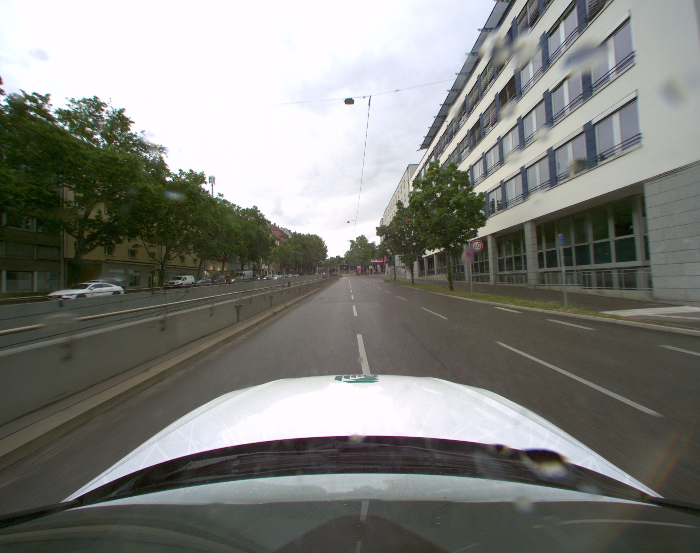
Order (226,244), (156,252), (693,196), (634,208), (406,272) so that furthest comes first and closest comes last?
(406,272) → (226,244) → (156,252) → (634,208) → (693,196)

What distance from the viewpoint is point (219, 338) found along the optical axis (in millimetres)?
6103

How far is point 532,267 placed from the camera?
18.0 m

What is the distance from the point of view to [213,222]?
142ft

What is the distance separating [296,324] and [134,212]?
1235 inches

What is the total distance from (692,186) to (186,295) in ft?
90.3

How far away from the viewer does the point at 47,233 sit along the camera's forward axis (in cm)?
3115

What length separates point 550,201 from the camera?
16082 mm

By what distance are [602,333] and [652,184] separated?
9.15 m

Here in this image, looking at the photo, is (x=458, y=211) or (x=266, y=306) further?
(x=458, y=211)

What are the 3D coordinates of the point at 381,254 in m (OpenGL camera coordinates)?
(5.05, 3.38, -42.08)

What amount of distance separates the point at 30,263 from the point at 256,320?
38.1 meters

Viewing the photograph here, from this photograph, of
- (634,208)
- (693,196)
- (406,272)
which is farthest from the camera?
(406,272)

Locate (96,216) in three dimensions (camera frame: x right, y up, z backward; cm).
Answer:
(-2992, 695, -3170)

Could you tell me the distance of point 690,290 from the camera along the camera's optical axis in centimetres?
966

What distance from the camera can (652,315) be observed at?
28.3 feet

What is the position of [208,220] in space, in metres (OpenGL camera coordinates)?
(-22.29, 8.68, -42.22)

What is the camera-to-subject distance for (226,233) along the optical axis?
49.7m

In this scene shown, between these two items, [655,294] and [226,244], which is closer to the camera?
[655,294]

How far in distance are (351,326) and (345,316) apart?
184 cm

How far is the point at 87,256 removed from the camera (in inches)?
1384

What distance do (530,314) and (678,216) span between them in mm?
7024

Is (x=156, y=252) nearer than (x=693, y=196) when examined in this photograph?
No
